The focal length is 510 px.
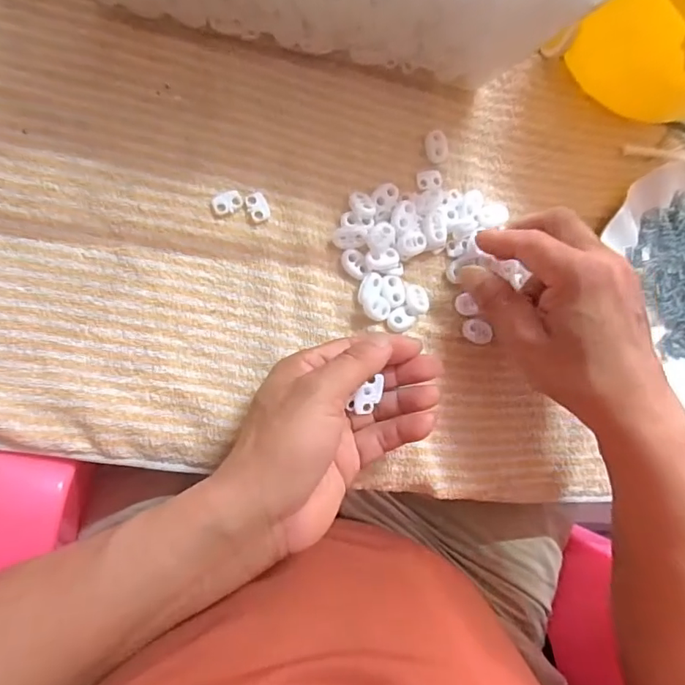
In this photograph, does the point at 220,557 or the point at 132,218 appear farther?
the point at 132,218

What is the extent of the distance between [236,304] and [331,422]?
0.110 m

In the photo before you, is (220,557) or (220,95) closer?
(220,557)

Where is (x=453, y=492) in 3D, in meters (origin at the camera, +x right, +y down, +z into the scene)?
(0.075, 0.103, 0.348)

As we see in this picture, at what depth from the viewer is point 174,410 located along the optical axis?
29.8 centimetres

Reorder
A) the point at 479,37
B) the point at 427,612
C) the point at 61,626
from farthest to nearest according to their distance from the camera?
the point at 479,37 > the point at 427,612 > the point at 61,626

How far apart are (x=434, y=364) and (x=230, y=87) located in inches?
8.74

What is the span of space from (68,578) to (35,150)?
236 mm

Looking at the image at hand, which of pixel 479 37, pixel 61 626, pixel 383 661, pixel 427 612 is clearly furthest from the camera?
pixel 479 37

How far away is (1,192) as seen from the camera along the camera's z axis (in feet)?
0.923

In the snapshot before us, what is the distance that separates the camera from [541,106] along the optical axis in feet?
1.293

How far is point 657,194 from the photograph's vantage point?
0.398 m

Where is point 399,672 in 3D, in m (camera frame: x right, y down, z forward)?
(0.028, 0.164, 0.247)

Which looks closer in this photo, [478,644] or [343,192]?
[478,644]

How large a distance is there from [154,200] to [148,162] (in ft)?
0.076

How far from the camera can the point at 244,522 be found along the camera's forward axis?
230 mm

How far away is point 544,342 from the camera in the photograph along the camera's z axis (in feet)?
0.964

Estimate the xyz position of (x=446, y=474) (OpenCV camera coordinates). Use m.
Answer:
(0.070, 0.090, 0.347)

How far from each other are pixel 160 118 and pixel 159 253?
0.084m

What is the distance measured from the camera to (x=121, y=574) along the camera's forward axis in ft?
0.737

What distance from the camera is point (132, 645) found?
233 millimetres

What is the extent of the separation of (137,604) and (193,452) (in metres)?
0.093

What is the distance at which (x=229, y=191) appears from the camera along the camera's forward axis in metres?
0.318
